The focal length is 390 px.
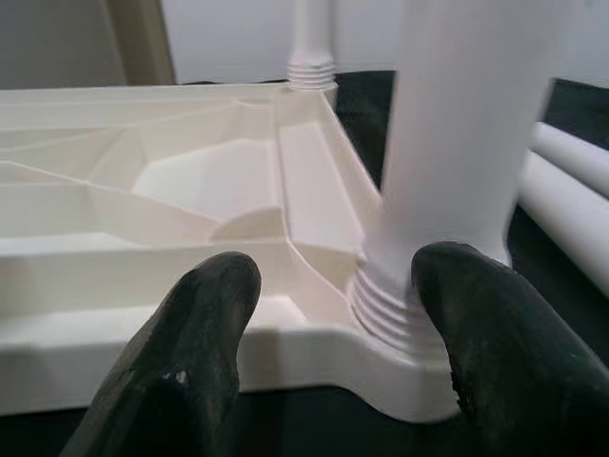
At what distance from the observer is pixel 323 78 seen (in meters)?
0.406

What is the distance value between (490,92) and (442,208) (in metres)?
0.029

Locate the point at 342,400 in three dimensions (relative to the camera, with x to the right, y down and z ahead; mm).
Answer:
(13, 61, 132)

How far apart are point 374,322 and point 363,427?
0.036 meters

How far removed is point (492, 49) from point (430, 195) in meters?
0.035

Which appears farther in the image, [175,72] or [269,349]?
[175,72]

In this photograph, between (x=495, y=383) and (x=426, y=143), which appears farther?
(x=426, y=143)

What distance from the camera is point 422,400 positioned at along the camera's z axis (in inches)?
4.60

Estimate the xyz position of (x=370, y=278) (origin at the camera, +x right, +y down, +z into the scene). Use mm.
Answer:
(20, 17, 118)

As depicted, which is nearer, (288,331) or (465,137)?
(465,137)

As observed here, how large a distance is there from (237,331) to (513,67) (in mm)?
79

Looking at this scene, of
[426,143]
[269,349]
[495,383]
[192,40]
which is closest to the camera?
[495,383]

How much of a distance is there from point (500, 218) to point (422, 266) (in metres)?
0.028

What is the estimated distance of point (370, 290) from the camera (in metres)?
0.118

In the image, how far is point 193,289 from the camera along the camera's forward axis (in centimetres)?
7.4

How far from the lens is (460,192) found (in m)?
0.094

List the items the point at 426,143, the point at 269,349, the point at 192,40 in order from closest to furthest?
the point at 426,143 → the point at 269,349 → the point at 192,40

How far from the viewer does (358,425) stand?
12.4 centimetres

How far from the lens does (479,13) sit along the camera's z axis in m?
0.075

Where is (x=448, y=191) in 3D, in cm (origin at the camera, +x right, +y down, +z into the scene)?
(3.6, -0.8, 9.5)

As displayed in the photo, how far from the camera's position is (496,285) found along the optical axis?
0.072 metres

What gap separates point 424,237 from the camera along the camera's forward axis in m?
0.103

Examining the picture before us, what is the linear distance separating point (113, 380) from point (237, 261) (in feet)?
0.134
